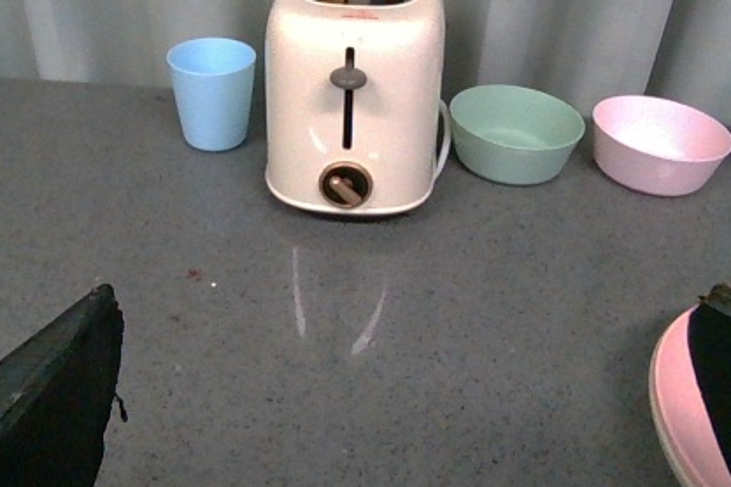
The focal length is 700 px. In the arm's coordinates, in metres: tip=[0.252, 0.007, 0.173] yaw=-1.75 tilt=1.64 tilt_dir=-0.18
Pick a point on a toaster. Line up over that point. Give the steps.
Toaster: at (353, 67)
Spot straight below the gripper: below the image
Offset right in the image ≈ 0.002 m
Offset up in the image ≈ 0.362 m
Image right, in the arm's axes = (cos(yaw), sin(yaw)) = (cos(-1.75), sin(-1.75)) = (-0.178, -0.984)
Image up, in the arm's axes = (-sin(yaw), cos(yaw)) = (0.984, -0.178)
Move = offset right × image right + offset up × image up = 0.002 × (-0.178, -0.984) + 0.362 × (0.984, -0.178) = (0.356, -0.066) m
Goal = tip + move = (0.252, 0.007) + (0.356, -0.066) = (0.608, -0.059) m
Length of the move = √(0.356² + (-0.066)²) = 0.362 m
Lined up to begin with (within 0.02 m)? 0.362 ≥ 0.02, so no
